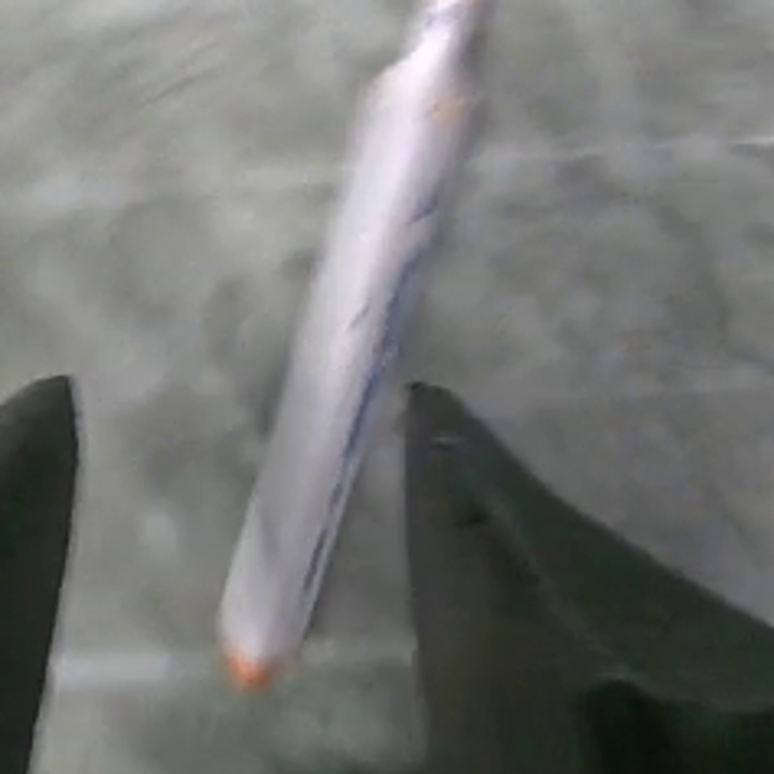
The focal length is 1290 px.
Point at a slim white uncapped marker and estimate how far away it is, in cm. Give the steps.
Location: (354, 295)
Opposite edges: (312, 289), (405, 320)
Size in the image = sqrt((405 - 312)^2 + (320 - 289)^2) = 98 px
Physical size ≈ 1.3 cm
Distance from the camera = focal length * physical size / size in the image = 1290 * 1.3 / 98 = 17.1 cm
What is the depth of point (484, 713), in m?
0.090
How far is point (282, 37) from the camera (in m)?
0.167
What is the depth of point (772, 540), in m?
0.180
